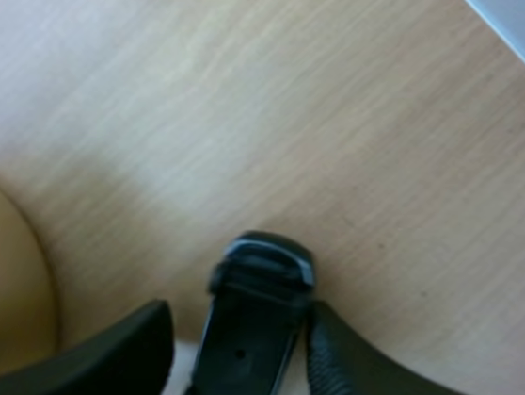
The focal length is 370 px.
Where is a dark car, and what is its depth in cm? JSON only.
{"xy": [254, 340], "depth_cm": 10.4}
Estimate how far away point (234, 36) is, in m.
0.128
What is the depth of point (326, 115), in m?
0.123
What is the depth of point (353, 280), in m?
0.120
